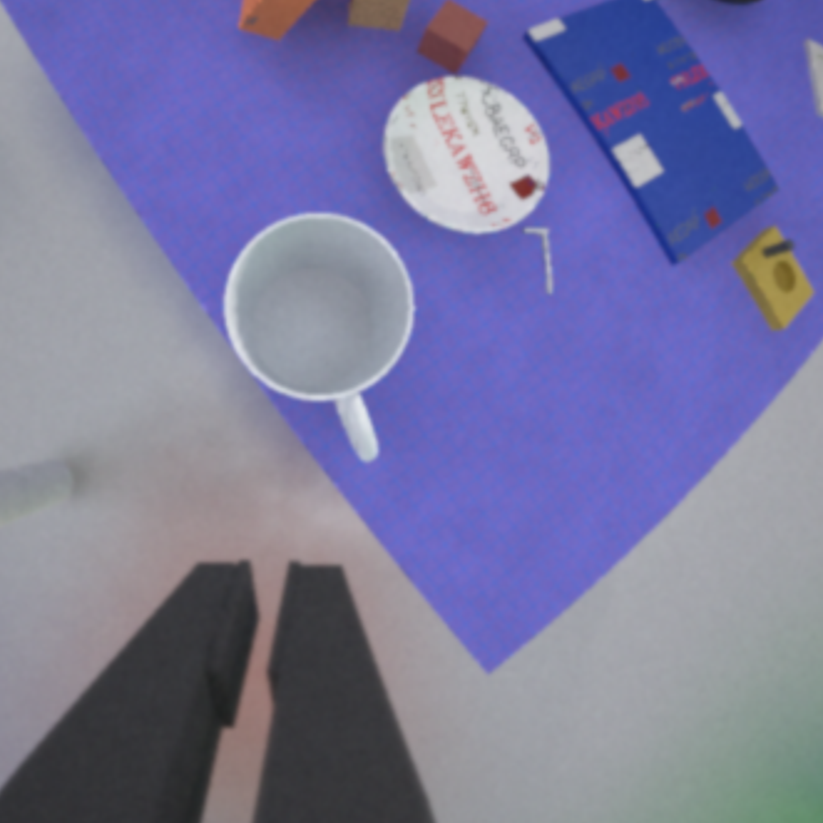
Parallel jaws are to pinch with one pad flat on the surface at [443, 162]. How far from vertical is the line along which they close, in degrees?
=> 0
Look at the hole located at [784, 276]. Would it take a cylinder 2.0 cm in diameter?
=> Yes
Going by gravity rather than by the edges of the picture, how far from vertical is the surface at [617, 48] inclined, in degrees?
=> 90
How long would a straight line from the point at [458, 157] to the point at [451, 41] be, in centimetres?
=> 8.8
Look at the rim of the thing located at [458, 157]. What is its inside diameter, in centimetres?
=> 11.6
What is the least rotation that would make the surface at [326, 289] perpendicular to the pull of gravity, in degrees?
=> 0
